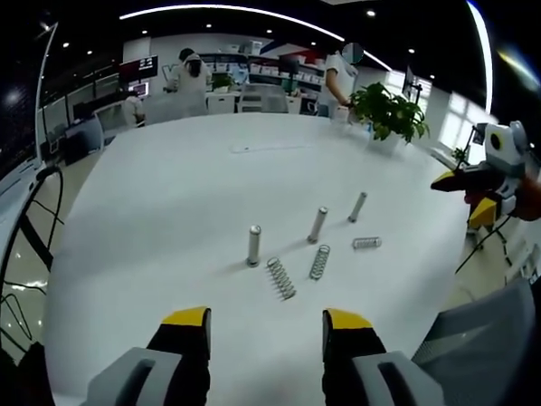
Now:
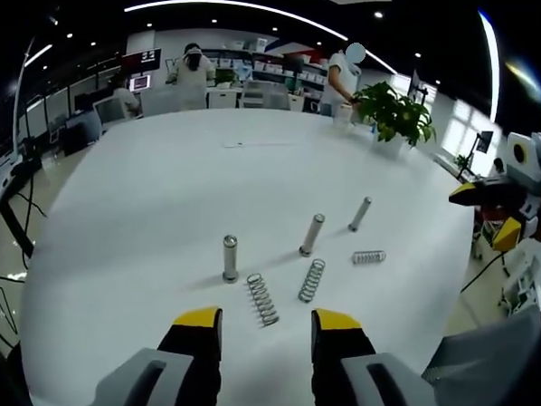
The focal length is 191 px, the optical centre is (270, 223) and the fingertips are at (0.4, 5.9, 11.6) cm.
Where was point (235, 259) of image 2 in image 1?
[258, 246]
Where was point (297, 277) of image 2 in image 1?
[307, 260]
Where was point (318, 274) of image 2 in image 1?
[325, 256]
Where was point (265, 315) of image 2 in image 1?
[284, 290]
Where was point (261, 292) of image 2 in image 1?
[280, 272]
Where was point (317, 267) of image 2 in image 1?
[323, 251]
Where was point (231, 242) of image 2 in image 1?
[257, 230]
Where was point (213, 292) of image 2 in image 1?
[238, 275]
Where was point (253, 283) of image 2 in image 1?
[273, 265]
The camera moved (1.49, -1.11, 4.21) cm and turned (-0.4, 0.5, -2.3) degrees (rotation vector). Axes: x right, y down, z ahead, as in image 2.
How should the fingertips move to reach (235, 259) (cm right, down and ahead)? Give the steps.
In image 1: (258, 246)
Lens distortion: small
Without the rotation = (258, 246) rotated by (0.4, -0.5, 2.3) degrees = (255, 244)
Parallax in x = 255 - 235 = 20 px
Pixels from centre = 255 - 270 = -15 px
Depth = (focal length · move right - pixels from centre · move ahead) / parallax = (191 · 1.49 - (-15) · 4.21) / 20 = (284.59 - (-63.15)) / 20 = 347.74 / 20 = 17.4 cm
Right of the camera = (x - centre x) · depth / focal length = (235 - 270) · 17.4 / 191 = -3.2 cm
Down from the camera = (y - centre y) · depth / focal length = (259 - 223) · 17.4 / 191 = 3.3 cm
Offset = (right, down, depth) - fingertips = (-3.2, 3.3, 17.4) - (0.4, 5.9, 11.6) = (-3.6, -2.6, 5.8) cm
Between the fingers? no
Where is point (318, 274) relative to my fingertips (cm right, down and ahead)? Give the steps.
In image 1: (325, 256)
Lens distortion: small
Without the rotation = (325, 256) rotated by (0.4, -0.5, 2.3) degrees = (322, 257)
Parallax in y = 257 - 274 = -17 px
Pixels from centre = 257 - 223 = 34 px
Depth = (focal length · move down - pixels from centre · move ahead) / parallax = (191 · (-1.11) - 34 · 4.21) / (-17) = (-212.01 - 143.14) / (-17) = -355.15 / (-17) = 20.9 cm
Right of the camera ≈ 5.6 cm
Down from the camera ≈ 5.8 cm
Offset = (right, down, depth) - fingertips = (5.6, 5.8, 20.9) - (0.4, 5.9, 11.6) = (5.2, -0.1, 9.3) cm
Between the fingers? no
